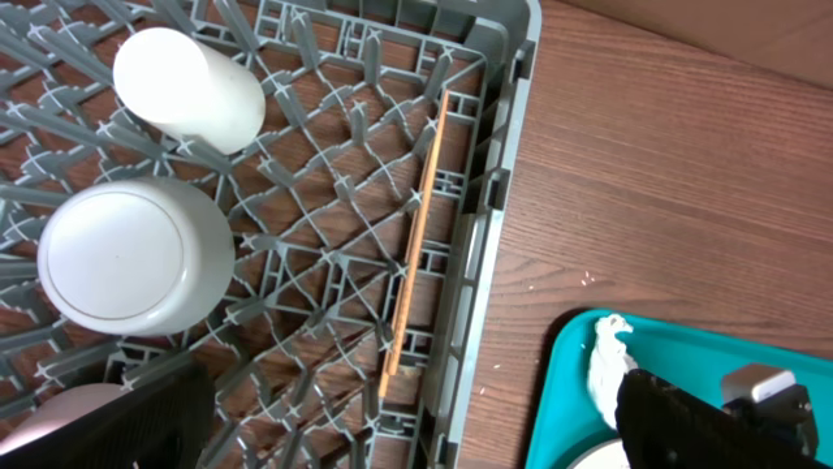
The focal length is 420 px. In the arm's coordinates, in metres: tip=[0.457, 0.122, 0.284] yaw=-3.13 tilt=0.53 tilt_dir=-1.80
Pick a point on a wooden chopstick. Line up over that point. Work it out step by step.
Wooden chopstick: pixel (426, 184)
Spot straight below the gripper: (372, 292)
Gap right in the image: about 0.039 m
Gap up in the image: about 0.089 m
Image right, in the arm's axes = (cos(yaw), sin(yaw)) = (cos(-3.13), sin(-3.13)) = (-1.000, -0.012)
Image up, in the arm's axes = (-sin(yaw), cos(yaw)) = (0.012, -1.000)
Move = gap right * image right + gap up * image up = 0.039 * (-1.000, -0.012) + 0.089 * (0.012, -1.000) = (-0.038, -0.089) m
New position = tip + move = (0.457, 0.122) + (-0.038, -0.089) = (0.419, 0.033) m
Length of the move = sqrt((-0.038)^2 + (-0.089)^2) = 0.097 m
Already lined up (within 0.02 m)? 0.097 >= 0.02, so no
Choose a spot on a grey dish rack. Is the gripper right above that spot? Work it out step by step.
Grey dish rack: pixel (418, 47)
Spot straight below the gripper: (372, 292)
Gap right in the image: about 0.038 m
Gap up in the image: about 0.221 m
Image right, in the arm's axes = (cos(yaw), sin(yaw)) = (cos(-3.13), sin(-3.13)) = (-1.000, -0.012)
Image up, in the arm's axes = (-sin(yaw), cos(yaw)) = (0.012, -1.000)
Move = gap right * image right + gap up * image up = 0.038 * (-1.000, -0.012) + 0.221 * (0.012, -1.000) = (-0.035, -0.221) m
New position = tip + move = (0.457, 0.122) + (-0.035, -0.221) = (0.422, -0.099) m
Length of the move = sqrt((-0.035)^2 + (-0.221)^2) = 0.224 m
Lined up (within 0.02 m)? 0.224 >= 0.02, so no
